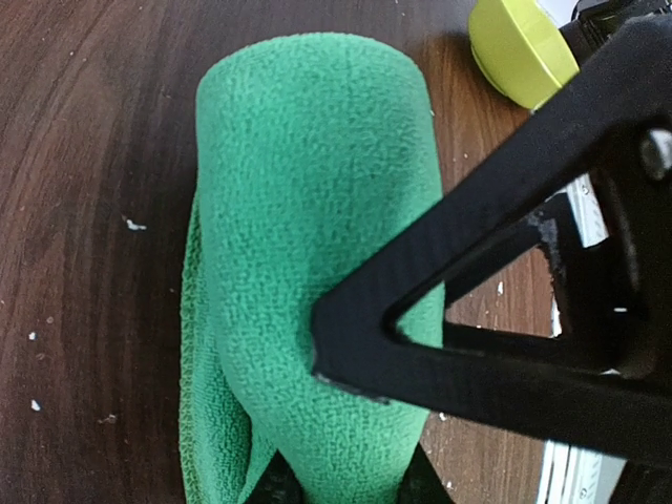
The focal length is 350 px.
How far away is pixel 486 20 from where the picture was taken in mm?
182

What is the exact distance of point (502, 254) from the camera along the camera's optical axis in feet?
0.380

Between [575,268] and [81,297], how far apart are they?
0.160 m

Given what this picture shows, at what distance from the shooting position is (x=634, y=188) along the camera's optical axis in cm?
4.3

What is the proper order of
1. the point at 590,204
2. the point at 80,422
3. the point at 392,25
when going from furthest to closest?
the point at 590,204, the point at 392,25, the point at 80,422

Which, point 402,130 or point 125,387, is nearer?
point 402,130

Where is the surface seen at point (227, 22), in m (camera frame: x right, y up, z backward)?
(-0.050, 0.103, -0.122)

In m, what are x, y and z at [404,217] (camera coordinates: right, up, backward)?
(0.012, 0.009, -0.067)

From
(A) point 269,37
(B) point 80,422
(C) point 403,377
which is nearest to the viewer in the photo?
(C) point 403,377

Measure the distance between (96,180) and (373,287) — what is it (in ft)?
0.311

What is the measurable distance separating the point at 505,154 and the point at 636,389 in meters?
0.038

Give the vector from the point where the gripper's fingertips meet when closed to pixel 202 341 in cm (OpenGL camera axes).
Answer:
(-4.3, 3.0, -0.3)

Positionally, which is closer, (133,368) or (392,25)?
(133,368)

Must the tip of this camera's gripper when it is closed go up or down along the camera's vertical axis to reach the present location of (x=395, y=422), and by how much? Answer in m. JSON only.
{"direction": "up", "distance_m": 0.021}

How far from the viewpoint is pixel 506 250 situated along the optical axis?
0.115 metres

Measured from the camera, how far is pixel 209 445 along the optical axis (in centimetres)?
8.8

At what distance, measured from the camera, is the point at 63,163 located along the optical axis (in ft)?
0.280

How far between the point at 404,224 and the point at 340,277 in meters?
0.016

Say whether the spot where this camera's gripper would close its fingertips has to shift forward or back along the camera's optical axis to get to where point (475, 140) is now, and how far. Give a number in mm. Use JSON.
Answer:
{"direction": "forward", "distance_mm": 102}

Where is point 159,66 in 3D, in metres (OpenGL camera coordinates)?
(-0.069, 0.073, -0.105)

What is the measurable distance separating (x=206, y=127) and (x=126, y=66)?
74 mm

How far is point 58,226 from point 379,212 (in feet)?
0.315

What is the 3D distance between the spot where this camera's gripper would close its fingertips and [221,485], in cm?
4.1

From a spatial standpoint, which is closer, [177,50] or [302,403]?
[302,403]

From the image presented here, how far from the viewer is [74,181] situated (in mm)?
87

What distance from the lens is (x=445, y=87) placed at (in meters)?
0.190

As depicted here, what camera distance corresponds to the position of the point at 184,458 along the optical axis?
90 millimetres
